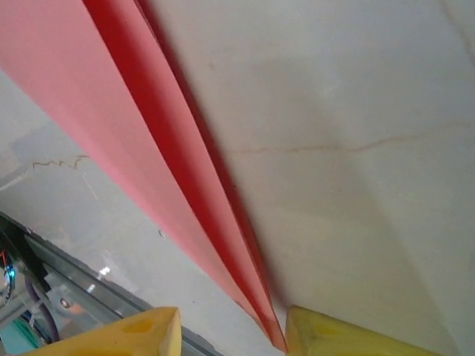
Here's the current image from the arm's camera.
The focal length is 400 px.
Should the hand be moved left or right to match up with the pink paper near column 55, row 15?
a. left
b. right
a
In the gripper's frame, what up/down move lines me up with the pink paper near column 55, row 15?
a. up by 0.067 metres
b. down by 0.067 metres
a
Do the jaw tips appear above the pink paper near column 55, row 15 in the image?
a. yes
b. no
b
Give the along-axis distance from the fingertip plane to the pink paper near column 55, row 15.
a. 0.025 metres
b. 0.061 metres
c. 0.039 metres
a
